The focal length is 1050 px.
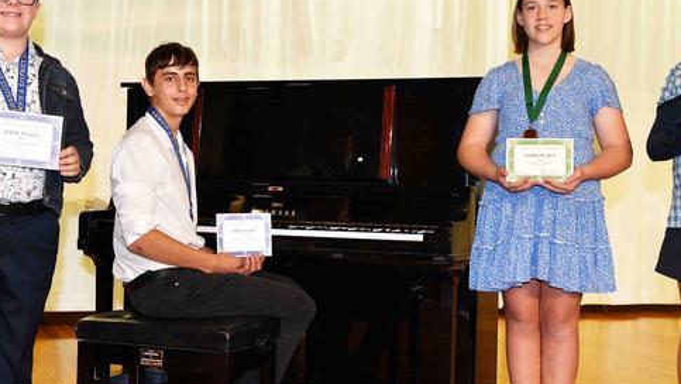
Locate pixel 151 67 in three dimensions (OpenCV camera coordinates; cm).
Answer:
(-66, -44, 370)

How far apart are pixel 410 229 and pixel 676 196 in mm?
930

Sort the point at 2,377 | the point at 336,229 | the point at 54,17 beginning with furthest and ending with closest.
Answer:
the point at 54,17
the point at 336,229
the point at 2,377

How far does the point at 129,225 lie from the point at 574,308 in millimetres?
1484

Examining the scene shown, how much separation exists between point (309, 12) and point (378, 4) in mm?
518

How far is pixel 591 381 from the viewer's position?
5.22m

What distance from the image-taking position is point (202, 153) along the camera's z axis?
14.8 feet

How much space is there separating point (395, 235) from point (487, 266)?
0.45 metres

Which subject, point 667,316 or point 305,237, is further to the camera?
point 667,316

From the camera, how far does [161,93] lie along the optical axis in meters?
3.66

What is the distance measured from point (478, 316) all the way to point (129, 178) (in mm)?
1480

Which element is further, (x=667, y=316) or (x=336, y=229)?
(x=667, y=316)

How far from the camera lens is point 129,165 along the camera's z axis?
11.5 ft

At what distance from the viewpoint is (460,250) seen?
376cm

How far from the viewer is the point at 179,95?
3.66 meters

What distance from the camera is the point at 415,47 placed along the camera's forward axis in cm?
768

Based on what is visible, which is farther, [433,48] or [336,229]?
[433,48]

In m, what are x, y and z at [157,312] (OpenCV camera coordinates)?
(-0.61, 0.40, 3.49)

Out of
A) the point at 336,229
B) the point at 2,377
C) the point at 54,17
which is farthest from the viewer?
the point at 54,17

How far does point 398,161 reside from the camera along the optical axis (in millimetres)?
4181

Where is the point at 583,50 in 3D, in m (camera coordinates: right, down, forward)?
(1.86, -1.09, 8.04)

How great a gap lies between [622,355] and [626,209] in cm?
225

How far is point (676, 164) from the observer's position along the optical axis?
3.40m
